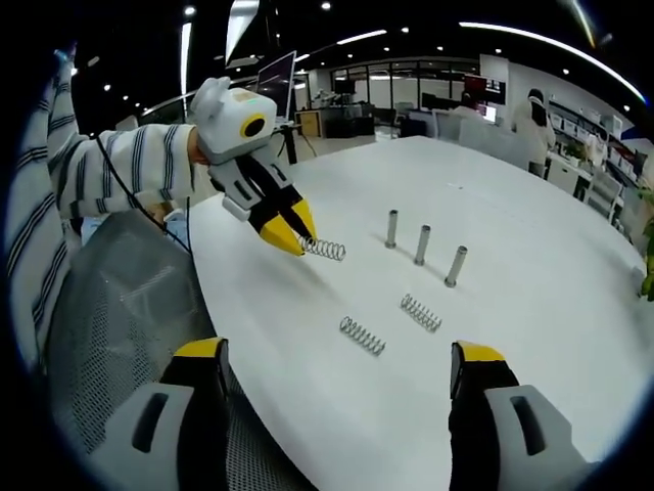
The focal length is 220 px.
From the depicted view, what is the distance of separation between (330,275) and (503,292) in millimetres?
245

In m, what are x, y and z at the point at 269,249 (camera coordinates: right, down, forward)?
(-0.107, -0.001, 0.336)

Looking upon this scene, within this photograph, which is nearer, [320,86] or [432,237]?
[432,237]

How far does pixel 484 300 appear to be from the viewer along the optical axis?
225 mm

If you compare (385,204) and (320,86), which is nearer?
(385,204)

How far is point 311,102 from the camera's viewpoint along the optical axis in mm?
4663

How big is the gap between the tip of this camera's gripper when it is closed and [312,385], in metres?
0.085

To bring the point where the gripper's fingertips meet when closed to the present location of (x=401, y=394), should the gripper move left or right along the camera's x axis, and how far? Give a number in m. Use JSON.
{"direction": "right", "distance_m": 0.055}

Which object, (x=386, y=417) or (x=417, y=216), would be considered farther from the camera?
(x=417, y=216)

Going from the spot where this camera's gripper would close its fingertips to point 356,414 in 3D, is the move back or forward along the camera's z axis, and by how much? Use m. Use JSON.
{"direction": "forward", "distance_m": 0.023}

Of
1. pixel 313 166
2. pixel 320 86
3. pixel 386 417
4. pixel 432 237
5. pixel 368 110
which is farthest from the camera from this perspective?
pixel 320 86

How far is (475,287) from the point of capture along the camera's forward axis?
0.242 m

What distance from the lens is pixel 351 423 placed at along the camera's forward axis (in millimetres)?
142

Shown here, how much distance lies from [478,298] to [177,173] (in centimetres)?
41.5

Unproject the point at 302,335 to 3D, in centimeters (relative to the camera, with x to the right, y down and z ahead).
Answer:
(-3.5, 9.1, 21.8)

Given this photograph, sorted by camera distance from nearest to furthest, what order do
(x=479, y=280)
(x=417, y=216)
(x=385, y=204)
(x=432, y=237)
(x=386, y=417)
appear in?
(x=386, y=417) → (x=479, y=280) → (x=432, y=237) → (x=417, y=216) → (x=385, y=204)

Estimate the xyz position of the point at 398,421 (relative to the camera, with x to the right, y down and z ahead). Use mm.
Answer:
(54, 149, 138)

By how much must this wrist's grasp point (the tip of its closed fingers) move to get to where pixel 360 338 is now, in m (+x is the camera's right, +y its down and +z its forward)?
(0.021, 0.029, 0.085)

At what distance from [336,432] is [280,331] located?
124 millimetres

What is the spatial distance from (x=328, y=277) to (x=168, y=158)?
26.4 cm

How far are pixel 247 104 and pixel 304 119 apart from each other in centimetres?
517.2

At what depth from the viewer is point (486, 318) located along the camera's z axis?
0.205 meters

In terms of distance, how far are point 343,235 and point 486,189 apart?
0.449 m

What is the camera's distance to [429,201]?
42.9cm

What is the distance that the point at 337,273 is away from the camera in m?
0.286

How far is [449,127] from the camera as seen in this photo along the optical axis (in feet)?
5.595

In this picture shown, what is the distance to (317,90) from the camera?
487.5 centimetres
